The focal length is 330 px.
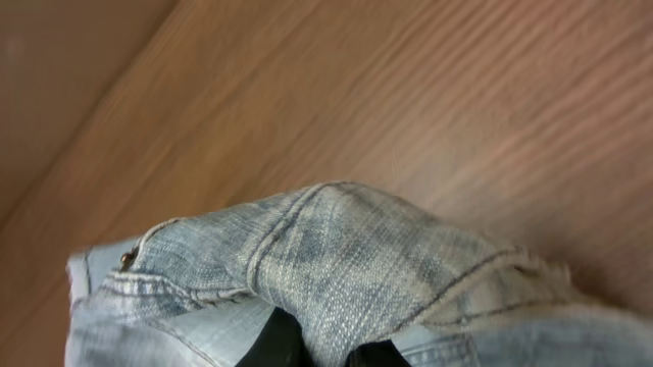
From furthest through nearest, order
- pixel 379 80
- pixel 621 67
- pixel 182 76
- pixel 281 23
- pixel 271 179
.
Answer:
pixel 182 76
pixel 281 23
pixel 271 179
pixel 379 80
pixel 621 67

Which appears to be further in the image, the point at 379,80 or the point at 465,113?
the point at 379,80

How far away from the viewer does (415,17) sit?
0.269 metres

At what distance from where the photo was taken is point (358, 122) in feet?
0.904

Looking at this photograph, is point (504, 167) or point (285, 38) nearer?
point (504, 167)

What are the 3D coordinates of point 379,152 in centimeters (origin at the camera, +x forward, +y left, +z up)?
(26.4, -4.4, 2.4)

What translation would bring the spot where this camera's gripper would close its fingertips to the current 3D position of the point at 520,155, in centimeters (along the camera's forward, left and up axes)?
(12.5, -13.2, 5.3)

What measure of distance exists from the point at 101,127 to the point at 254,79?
9.77 inches

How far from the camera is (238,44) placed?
0.350 metres

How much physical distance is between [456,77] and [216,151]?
9.16 inches

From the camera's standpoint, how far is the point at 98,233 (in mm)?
399

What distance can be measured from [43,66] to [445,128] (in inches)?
17.09

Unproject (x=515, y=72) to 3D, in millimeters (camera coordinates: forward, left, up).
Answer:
(230, -135, 77)

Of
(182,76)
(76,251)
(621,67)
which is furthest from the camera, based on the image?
(76,251)

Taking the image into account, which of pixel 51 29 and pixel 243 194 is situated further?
pixel 51 29

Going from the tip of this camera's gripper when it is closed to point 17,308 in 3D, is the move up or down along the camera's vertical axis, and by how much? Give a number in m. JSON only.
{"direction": "down", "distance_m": 0.138}

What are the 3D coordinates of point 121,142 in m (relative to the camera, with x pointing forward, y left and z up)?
(0.409, 0.251, 0.050)

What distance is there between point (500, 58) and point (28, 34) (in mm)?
448

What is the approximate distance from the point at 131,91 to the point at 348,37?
0.295 m

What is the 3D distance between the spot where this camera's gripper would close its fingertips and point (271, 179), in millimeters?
217

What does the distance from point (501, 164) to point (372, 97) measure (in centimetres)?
11.1

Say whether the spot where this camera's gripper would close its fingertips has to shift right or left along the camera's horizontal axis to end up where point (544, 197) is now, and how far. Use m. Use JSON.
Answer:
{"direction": "right", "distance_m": 0.142}

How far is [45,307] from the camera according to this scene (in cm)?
42.2

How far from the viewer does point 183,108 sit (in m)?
0.370

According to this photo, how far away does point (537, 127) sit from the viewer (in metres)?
0.219

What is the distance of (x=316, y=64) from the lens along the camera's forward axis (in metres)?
0.303

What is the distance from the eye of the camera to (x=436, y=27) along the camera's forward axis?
0.260 metres
